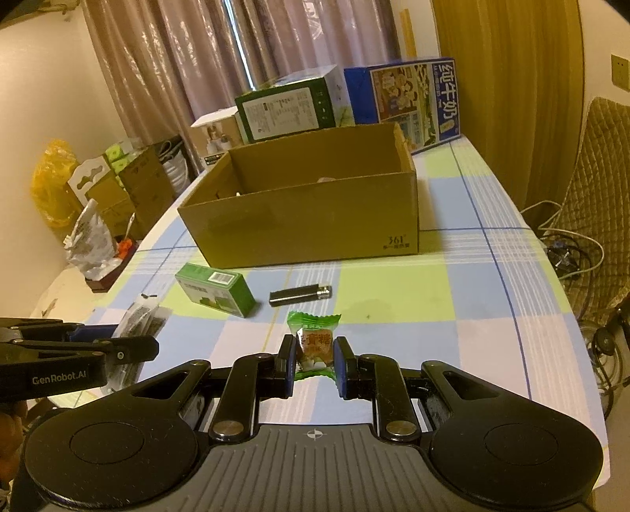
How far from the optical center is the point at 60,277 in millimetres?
1298

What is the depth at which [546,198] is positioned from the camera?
2.516ft

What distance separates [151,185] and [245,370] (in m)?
1.542

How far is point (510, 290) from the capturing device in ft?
1.031

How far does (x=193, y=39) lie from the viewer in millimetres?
1174

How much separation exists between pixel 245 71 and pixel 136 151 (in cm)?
73.1

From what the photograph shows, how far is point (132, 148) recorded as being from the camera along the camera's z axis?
4.259 ft

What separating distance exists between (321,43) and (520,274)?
1447 mm

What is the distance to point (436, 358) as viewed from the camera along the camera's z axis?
281 mm

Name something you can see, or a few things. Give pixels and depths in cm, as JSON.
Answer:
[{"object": "green-wrapped candy", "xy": [314, 342], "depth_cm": 13.9}, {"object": "open cardboard box", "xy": [315, 212], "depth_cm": 37.1}, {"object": "packet", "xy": [139, 318], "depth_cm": 19.3}, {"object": "green carton", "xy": [214, 290], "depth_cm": 36.7}, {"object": "black lighter", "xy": [301, 295], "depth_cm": 38.2}]

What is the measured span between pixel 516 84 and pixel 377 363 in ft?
2.947

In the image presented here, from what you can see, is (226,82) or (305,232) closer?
(305,232)

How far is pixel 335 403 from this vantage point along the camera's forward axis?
0.272 metres

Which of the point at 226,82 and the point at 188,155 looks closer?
the point at 226,82

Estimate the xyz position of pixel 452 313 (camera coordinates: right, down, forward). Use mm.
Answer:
(162, 48, 316)

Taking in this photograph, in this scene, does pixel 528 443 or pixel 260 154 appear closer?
pixel 528 443

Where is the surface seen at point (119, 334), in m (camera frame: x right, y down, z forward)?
(-0.149, 0.048, 0.188)

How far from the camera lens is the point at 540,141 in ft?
2.104
